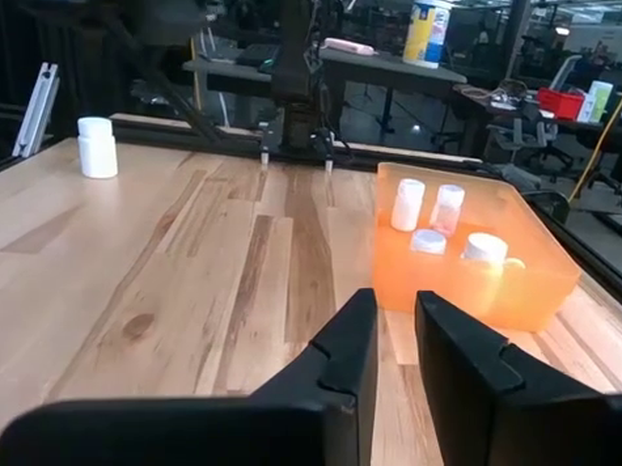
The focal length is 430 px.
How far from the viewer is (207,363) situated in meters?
0.31

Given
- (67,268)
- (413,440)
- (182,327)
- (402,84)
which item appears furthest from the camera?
(402,84)

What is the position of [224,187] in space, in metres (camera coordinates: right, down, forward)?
(-0.117, -0.063, 0.604)

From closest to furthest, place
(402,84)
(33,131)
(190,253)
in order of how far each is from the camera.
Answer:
(190,253), (33,131), (402,84)

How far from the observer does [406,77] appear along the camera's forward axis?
1.23m

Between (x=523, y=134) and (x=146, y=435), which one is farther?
(x=523, y=134)

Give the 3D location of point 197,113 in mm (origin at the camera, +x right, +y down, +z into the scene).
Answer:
(-182, -195, 712)

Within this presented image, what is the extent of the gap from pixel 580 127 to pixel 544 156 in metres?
1.03

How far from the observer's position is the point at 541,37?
329.1 centimetres

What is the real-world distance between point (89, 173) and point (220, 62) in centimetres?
83.3

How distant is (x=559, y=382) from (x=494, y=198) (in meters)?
0.56

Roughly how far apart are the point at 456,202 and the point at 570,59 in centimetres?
306.1

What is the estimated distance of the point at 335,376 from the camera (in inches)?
2.50

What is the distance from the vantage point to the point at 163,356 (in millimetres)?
311

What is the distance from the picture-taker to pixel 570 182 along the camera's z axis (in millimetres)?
3263

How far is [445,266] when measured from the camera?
35.1cm

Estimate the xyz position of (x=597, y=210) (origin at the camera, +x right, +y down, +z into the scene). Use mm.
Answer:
(2233, -179, 3054)

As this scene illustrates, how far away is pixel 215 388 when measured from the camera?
0.29m

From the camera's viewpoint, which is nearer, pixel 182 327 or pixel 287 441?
pixel 287 441

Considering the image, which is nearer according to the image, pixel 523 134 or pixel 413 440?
pixel 413 440

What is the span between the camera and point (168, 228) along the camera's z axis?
48.3 cm

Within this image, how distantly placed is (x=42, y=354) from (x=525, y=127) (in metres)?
2.83

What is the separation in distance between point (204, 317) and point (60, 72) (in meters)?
0.54
